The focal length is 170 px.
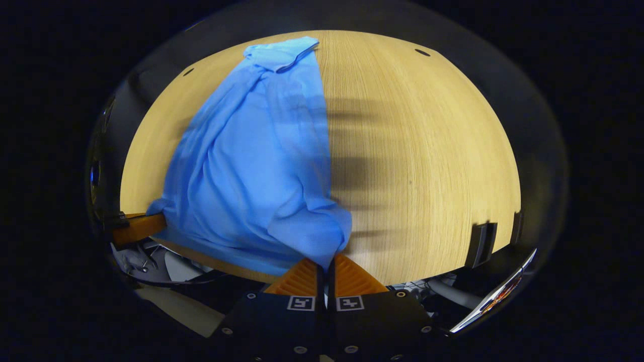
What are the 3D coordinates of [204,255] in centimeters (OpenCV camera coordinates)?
(-17.2, 11.7, 16.5)

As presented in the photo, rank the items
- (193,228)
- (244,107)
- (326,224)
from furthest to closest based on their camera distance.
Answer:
1. (244,107)
2. (193,228)
3. (326,224)

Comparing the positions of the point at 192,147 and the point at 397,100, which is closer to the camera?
the point at 192,147

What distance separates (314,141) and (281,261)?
0.16 metres

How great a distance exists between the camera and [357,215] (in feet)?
0.55

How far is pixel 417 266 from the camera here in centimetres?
14.8

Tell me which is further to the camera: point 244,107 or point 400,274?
point 244,107

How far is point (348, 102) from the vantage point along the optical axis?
200 millimetres

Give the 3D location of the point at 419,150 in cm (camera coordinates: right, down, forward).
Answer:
(12.7, -5.2, 18.0)

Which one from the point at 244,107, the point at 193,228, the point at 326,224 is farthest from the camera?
the point at 244,107

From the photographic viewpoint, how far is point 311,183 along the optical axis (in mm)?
161

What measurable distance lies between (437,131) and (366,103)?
11.9cm

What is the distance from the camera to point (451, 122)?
0.19 metres

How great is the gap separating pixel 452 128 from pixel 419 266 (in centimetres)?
24.0

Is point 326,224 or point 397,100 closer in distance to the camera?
point 326,224

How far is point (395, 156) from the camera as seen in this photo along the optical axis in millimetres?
180

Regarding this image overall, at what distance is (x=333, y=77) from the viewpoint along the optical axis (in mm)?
215

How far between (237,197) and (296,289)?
5.12 inches

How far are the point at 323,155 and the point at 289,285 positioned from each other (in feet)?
0.48

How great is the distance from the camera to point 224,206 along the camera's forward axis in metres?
0.17

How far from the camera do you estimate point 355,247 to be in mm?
159

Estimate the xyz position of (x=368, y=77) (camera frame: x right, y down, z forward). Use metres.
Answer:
(0.079, -0.214, 0.213)

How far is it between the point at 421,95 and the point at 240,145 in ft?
1.00
